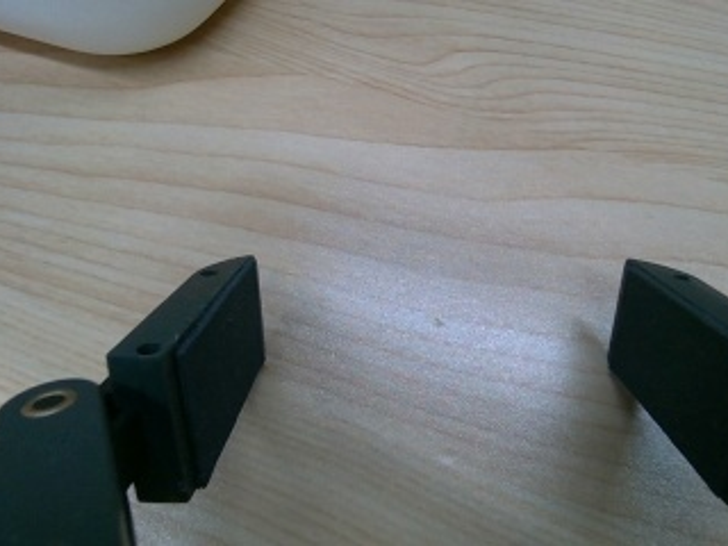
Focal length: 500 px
i need the depth for the spot at pixel (333, 233) Around 5 inches.
Is the spot at pixel (235, 212) or the spot at pixel (531, 376) the nearer one? The spot at pixel (531, 376).
Give me the depth of the spot at pixel (287, 440). Around 4 inches.
Out of the spot at pixel (640, 253) and the spot at pixel (503, 497), which is closer in? The spot at pixel (503, 497).
how far away is the spot at pixel (695, 137) from the camera in this shot Around 5 inches.
